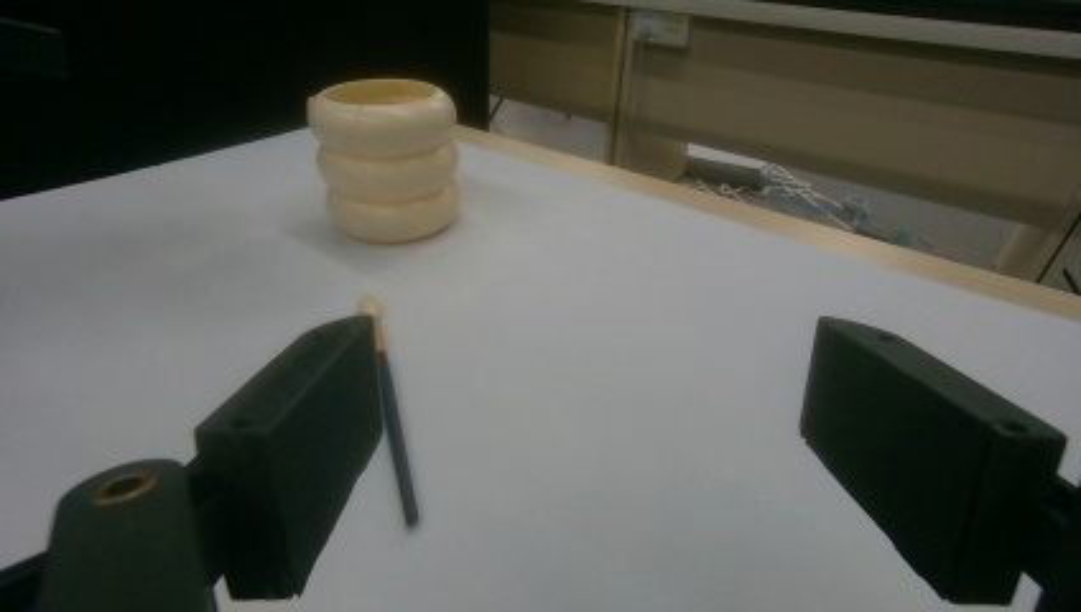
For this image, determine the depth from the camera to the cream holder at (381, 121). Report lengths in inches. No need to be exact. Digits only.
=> 14
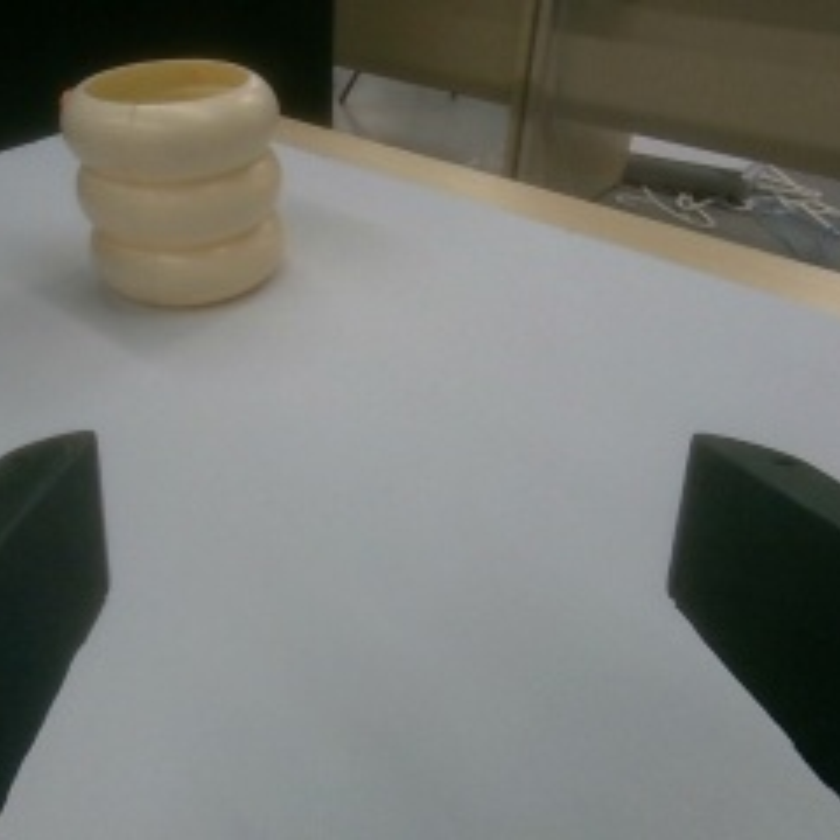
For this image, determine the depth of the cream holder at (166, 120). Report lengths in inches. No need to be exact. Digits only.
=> 13
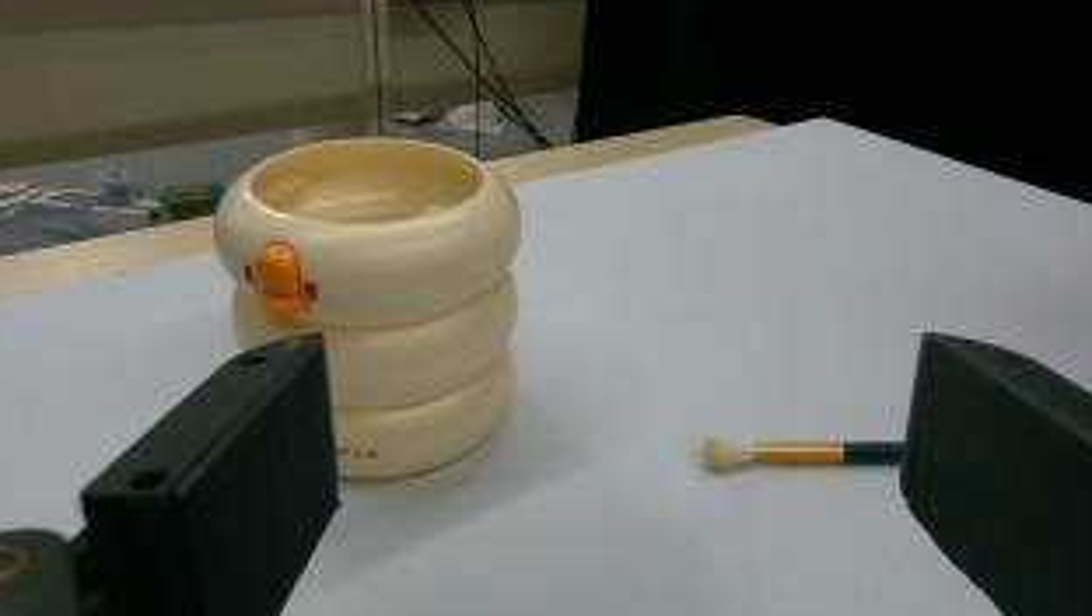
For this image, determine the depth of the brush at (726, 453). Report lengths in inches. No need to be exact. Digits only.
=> 11
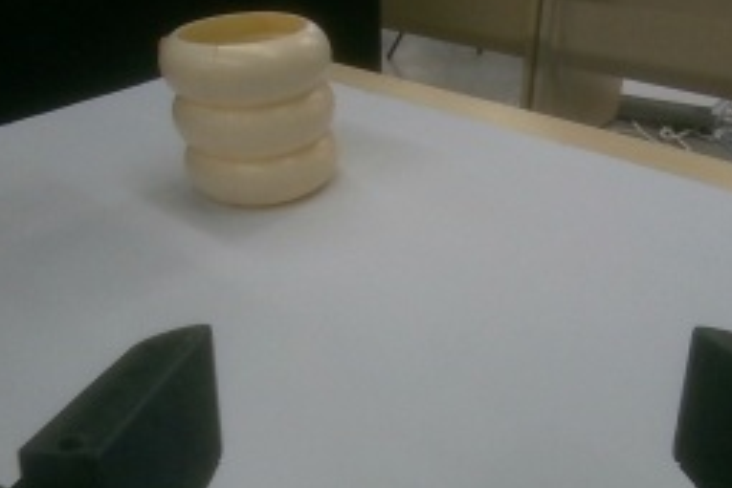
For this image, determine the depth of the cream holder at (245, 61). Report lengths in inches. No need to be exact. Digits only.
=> 13
